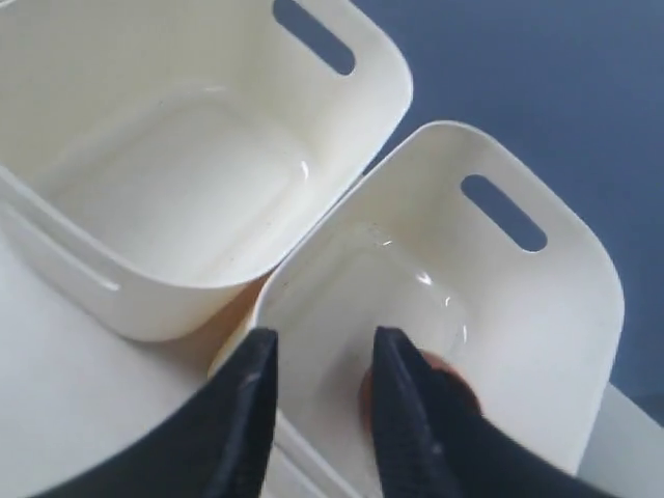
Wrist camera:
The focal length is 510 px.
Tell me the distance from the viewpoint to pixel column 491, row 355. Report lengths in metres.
0.399 metres.
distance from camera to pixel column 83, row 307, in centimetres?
32.6 centimetres.
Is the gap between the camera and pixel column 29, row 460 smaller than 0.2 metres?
No.
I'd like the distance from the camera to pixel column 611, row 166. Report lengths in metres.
0.402 metres.
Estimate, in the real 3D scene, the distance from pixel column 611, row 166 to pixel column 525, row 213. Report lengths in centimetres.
9.4 centimetres.
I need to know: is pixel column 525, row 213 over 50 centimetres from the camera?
No.
